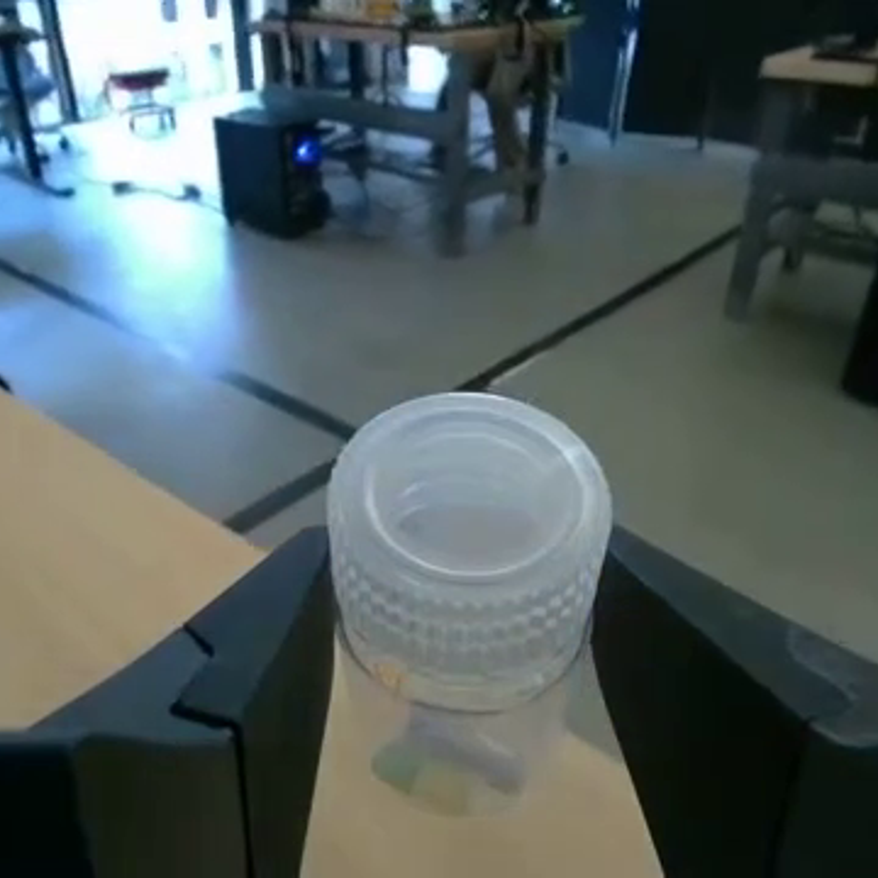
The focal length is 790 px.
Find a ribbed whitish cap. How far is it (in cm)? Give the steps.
Pixel: (467, 488)
Endpoints: (469, 393), (469, 708)
Span in the image = 708 - 393 = 315 px
True span ≈ 3.5 cm
Distance = focal length × true span / span in the image = 790 × 3.5 / 315 = 8.8 cm
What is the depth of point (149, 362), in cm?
245.0
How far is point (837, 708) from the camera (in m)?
0.060
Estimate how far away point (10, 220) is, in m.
3.589
